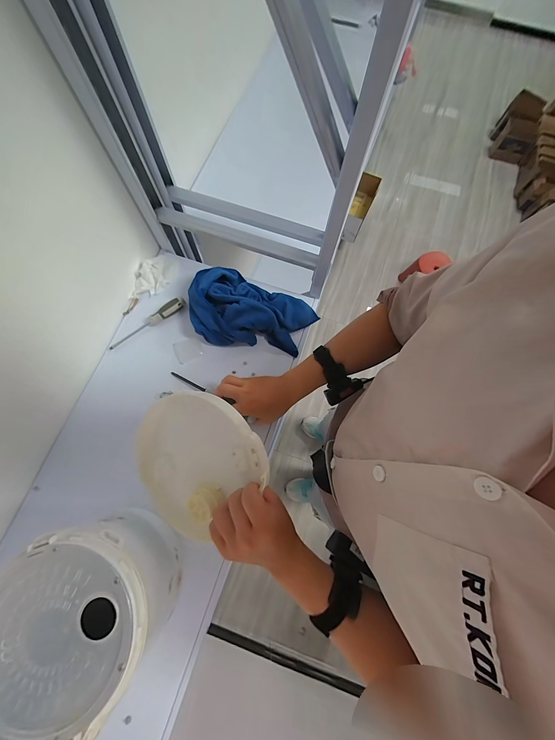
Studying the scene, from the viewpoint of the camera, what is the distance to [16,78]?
0.36 metres

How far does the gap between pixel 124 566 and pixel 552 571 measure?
41.1cm

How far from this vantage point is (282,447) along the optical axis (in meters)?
1.48

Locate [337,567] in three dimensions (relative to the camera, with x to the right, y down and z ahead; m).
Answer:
(0.078, 0.257, 0.363)

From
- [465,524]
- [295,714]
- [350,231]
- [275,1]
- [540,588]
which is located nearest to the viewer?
[540,588]

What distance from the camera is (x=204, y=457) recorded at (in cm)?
42.7

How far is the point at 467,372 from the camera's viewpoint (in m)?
0.23

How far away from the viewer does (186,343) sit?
2.023 ft

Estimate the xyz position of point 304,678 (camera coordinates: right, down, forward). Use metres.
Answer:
(0.112, 1.295, 1.167)

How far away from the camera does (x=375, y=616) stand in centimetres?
33.2

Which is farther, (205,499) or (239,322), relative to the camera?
(239,322)

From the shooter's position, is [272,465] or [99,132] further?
[272,465]

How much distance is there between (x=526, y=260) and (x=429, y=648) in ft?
0.99

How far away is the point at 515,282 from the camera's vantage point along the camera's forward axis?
222 mm

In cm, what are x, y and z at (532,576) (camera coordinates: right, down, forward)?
(14.5, 11.7, 15.8)

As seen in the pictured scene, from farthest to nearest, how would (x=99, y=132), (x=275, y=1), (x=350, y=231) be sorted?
(x=350, y=231) → (x=99, y=132) → (x=275, y=1)

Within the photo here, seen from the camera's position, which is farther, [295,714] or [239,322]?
[295,714]

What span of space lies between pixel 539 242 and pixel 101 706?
60.7cm

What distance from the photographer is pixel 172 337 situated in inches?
24.37

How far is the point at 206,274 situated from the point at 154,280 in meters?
0.14

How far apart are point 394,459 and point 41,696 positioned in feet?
1.50

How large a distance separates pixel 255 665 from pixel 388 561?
1376 mm

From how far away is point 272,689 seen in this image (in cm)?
108.6
